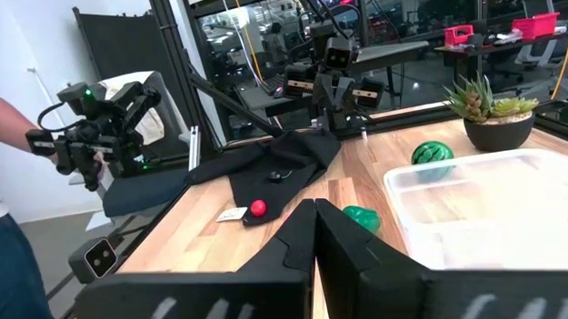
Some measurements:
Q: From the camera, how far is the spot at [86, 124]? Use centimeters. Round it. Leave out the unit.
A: 72
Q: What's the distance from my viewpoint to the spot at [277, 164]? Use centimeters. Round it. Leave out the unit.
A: 64
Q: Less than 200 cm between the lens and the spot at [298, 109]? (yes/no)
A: Yes.
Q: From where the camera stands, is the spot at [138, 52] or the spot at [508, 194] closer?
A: spot at [508, 194]
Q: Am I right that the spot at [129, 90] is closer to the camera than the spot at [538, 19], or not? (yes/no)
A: Yes.
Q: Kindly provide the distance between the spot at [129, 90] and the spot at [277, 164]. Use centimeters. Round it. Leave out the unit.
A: 58
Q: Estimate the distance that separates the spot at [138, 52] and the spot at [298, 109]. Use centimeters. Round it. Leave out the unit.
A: 203
